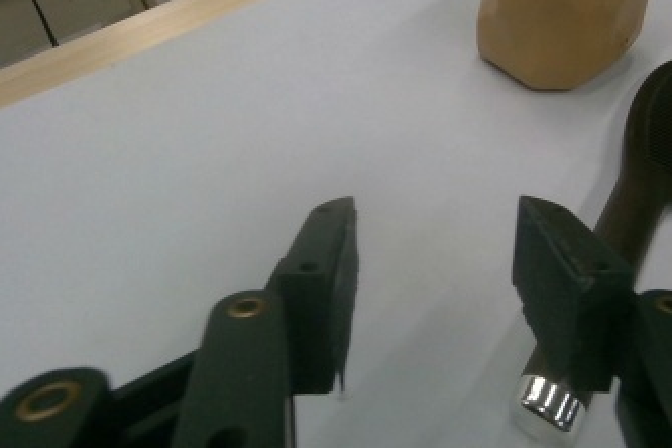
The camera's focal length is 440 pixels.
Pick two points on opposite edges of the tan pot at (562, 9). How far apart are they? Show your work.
True span ≈ 8.0 cm
Edge pixels: (479, 26), (640, 26)
Apparent span = 640 - 479 = 161 px
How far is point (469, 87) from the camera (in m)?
0.232
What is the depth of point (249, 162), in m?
0.207
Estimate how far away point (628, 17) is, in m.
0.204
